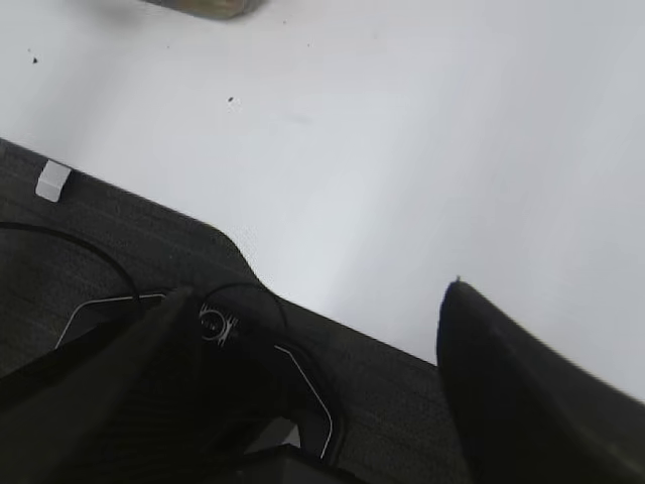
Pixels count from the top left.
> Is the surface at column 570, row 349 or is the surface at column 308, row 106 the farther one from the camera?
[1] the surface at column 308, row 106
[2] the surface at column 570, row 349
[1]
> Need the camera-distance difference: the surface at column 405, row 176 minus the surface at column 505, row 468.
[1] 0.227 m
[2] 0.356 m
[1]
> What is the distance between the camera and the surface at column 624, row 172?
[1] 0.978 m
[2] 0.300 m
[3] 1.766 m
[4] 0.541 m
[2]
> Please tell me the depth of the surface at column 396, row 114 as seen from the camera.
[1] 0.686 m
[2] 0.469 m
[3] 0.321 m
[4] 1.003 m
[3]
> Using depth, how far is the surface at column 597, row 142 from the surface at column 624, row 172?
[1] 0.024 m
[2] 0.007 m
[3] 0.013 m
[4] 0.004 m
[1]
> How much distance separates the camera from the surface at column 597, row 142?
[1] 0.070 m
[2] 0.305 m
[3] 0.033 m
[4] 0.146 m
[2]
> Could you work out the distance between the surface at column 570, row 349 and the surface at column 505, row 468?
[1] 0.158 m
[2] 0.228 m
[2]
